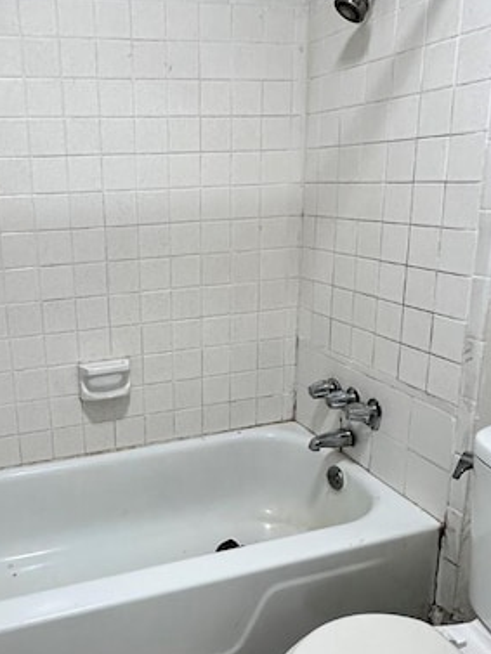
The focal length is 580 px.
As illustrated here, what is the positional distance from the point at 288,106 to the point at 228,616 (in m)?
1.58

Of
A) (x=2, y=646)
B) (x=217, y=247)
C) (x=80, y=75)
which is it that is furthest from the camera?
(x=217, y=247)

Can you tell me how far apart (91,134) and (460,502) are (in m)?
1.46

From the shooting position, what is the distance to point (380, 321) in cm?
182

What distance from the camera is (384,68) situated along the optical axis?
1718mm

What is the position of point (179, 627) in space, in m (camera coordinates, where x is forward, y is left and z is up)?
(1.37, 0.17, -0.71)

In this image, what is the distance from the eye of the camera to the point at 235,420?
221 cm

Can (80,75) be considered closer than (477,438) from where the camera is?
No

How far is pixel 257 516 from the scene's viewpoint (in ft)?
7.06

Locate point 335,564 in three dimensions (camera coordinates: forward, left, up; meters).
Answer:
(1.55, -0.21, -0.61)

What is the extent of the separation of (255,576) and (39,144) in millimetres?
1348

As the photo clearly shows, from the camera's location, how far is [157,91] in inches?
71.8

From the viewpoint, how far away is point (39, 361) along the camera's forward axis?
5.98ft

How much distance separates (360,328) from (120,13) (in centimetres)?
121

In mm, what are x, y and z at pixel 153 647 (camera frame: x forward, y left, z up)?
(1352, 227, -759)

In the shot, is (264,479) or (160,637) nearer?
(160,637)

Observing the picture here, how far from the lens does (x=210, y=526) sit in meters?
2.09

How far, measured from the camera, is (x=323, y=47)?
194 centimetres

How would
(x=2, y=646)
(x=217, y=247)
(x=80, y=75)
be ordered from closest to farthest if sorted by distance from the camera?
(x=2, y=646), (x=80, y=75), (x=217, y=247)

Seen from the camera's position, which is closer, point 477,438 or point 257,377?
point 477,438

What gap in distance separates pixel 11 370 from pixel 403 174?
4.25ft

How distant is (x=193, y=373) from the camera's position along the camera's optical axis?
209cm

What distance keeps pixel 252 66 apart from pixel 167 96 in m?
0.31
